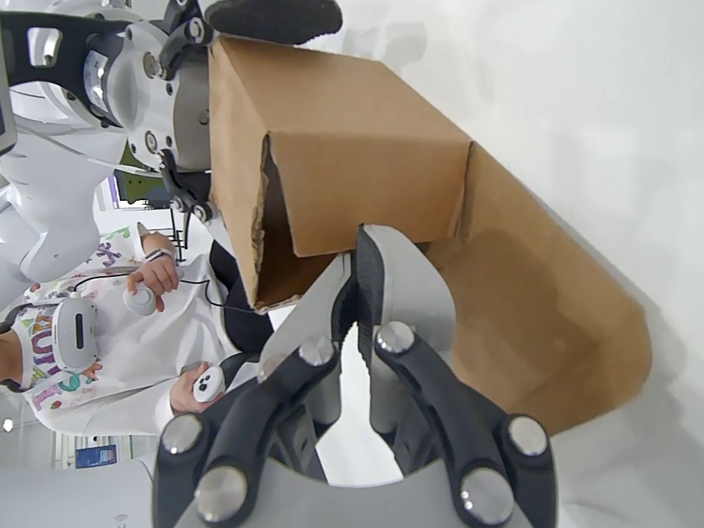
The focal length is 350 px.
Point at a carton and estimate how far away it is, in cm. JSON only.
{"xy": [321, 144], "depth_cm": 10.9}
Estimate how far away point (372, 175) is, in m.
0.12
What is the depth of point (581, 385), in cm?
10.6
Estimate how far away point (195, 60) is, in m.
0.16
